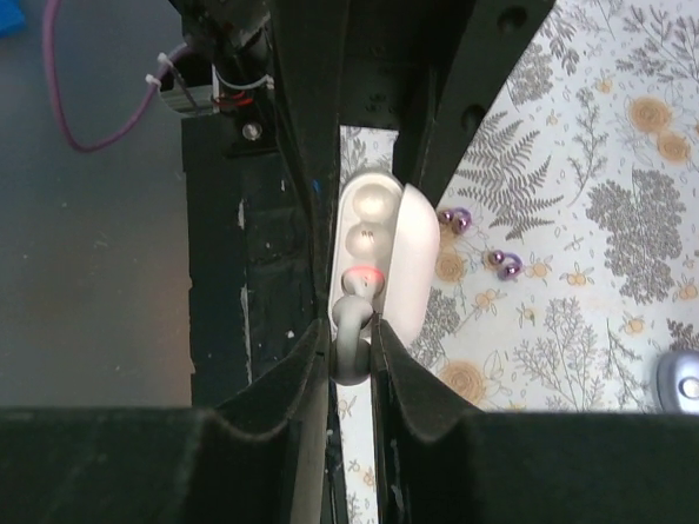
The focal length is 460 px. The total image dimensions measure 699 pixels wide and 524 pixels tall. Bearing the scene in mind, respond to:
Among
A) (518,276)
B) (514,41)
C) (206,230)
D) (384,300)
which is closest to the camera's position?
(514,41)

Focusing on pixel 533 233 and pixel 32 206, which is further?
pixel 32 206

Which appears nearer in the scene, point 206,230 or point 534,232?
point 534,232

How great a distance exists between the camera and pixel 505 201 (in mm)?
441

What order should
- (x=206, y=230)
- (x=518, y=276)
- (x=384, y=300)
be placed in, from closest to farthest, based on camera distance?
1. (x=384, y=300)
2. (x=518, y=276)
3. (x=206, y=230)

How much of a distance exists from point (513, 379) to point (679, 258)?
0.624 feet

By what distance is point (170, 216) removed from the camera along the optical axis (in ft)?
1.535

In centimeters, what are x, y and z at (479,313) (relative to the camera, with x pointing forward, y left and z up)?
(41.5, -11.7, -4.7)

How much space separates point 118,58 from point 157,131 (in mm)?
113

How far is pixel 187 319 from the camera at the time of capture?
43.7cm

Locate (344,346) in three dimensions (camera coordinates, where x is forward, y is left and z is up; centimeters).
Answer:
(13.6, 0.2, -2.5)

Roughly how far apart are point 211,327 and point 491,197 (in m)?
0.293

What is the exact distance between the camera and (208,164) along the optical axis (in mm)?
480

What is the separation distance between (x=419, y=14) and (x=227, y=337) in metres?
0.349

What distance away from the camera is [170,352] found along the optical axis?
43.1 cm

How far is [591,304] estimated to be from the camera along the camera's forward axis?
1.338 ft

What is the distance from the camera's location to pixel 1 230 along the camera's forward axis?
480 millimetres

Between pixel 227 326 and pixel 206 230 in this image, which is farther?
pixel 206 230

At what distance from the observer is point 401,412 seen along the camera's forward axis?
7.4 centimetres

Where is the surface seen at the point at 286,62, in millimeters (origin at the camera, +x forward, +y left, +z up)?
(137, 19, 59)

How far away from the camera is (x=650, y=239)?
419mm

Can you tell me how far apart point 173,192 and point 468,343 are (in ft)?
1.072

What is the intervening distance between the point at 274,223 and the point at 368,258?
30.2 centimetres
